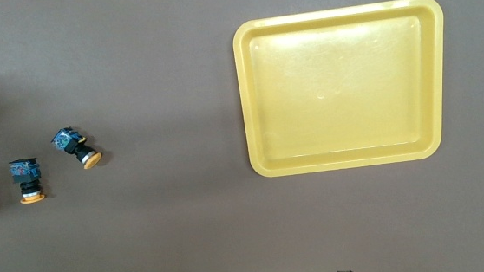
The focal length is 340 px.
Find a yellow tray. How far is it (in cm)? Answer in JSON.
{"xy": [340, 85], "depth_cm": 57.6}
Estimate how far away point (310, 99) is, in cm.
58.4
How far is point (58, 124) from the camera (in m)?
0.60
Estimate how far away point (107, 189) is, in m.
0.64
